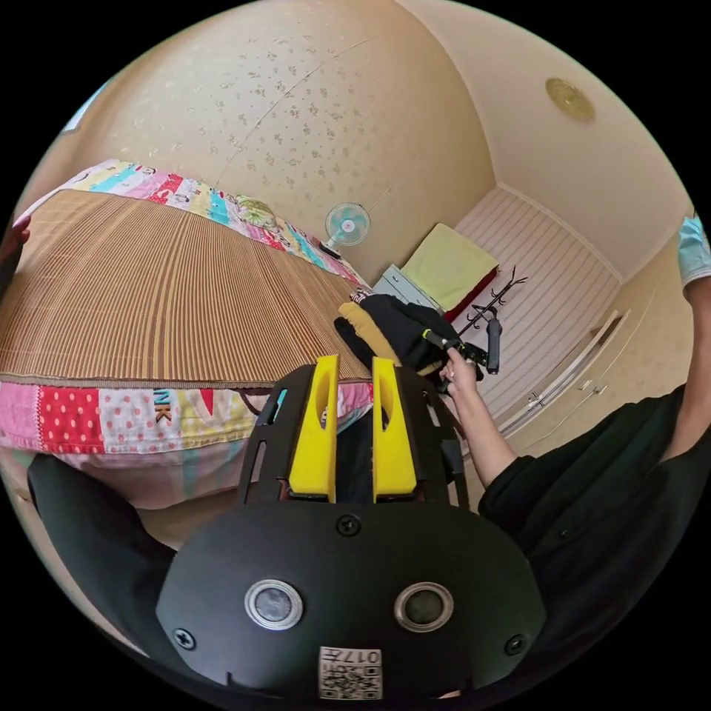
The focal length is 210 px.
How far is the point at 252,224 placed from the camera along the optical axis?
44.85 inches

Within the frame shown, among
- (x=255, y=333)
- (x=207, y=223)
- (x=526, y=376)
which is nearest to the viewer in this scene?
(x=255, y=333)

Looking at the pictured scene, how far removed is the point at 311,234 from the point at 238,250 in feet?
4.650

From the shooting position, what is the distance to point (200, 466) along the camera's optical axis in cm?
30.0

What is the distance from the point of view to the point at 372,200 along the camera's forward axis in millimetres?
1882

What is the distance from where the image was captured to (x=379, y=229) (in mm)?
2224

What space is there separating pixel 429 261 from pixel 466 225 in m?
0.969

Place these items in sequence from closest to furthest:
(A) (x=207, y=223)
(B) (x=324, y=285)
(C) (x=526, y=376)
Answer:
(A) (x=207, y=223)
(B) (x=324, y=285)
(C) (x=526, y=376)

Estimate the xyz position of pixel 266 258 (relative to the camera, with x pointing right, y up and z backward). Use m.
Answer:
(-0.450, 0.509, -0.892)

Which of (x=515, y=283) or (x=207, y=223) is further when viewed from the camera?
(x=515, y=283)

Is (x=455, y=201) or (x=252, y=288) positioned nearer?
(x=252, y=288)

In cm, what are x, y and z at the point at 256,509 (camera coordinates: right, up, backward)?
(-3.0, -4.2, -4.8)

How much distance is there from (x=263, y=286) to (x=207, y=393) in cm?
50.3

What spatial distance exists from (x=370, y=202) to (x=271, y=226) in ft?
4.069

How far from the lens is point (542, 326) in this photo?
1.951 metres

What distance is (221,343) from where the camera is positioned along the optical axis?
1.355 ft

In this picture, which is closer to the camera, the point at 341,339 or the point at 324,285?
the point at 341,339

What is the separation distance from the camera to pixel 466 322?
8.105 ft

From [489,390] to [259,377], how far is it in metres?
2.663

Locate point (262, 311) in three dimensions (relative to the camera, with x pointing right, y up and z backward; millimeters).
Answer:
(-297, 159, -599)

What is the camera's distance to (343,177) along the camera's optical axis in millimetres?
1546

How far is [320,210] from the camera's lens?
1.742 m

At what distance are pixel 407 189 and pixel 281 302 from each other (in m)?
2.316
